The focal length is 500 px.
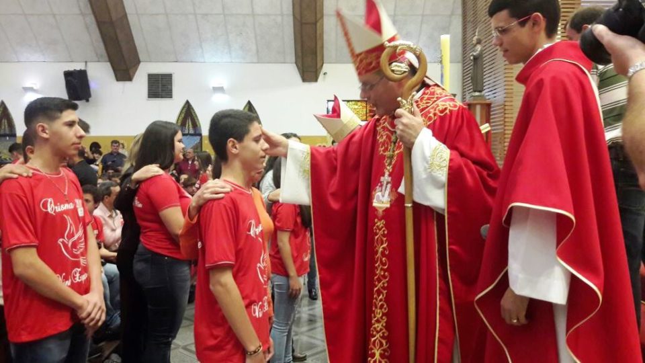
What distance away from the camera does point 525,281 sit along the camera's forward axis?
1384 millimetres

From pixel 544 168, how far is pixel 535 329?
0.48 metres

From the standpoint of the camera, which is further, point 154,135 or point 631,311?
point 154,135

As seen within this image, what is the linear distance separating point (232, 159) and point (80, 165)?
3140 mm

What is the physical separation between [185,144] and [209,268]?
30.9ft

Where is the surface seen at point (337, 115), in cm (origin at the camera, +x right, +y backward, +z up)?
(8, -253, 33)

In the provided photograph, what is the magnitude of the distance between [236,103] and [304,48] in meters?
1.93

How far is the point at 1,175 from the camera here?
75.9 inches

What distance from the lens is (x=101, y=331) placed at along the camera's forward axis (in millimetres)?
3717

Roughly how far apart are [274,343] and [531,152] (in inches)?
84.6

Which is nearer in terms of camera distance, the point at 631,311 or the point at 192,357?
the point at 631,311

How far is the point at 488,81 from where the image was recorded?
746 centimetres

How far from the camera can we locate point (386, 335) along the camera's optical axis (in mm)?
1854

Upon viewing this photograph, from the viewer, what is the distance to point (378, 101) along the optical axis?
188 centimetres

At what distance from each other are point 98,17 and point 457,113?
30.7 feet

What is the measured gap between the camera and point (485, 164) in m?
1.79

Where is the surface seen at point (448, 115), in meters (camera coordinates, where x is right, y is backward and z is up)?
(0.46, -1.85, 0.24)

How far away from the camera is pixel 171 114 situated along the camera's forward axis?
10797 mm

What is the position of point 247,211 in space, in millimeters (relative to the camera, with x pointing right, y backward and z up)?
(-273, -1837, -109)

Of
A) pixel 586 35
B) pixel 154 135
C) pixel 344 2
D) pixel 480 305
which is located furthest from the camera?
pixel 344 2

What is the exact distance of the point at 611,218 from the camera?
1394 millimetres

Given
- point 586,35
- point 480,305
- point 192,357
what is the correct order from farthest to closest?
1. point 192,357
2. point 480,305
3. point 586,35

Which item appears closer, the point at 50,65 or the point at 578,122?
the point at 578,122
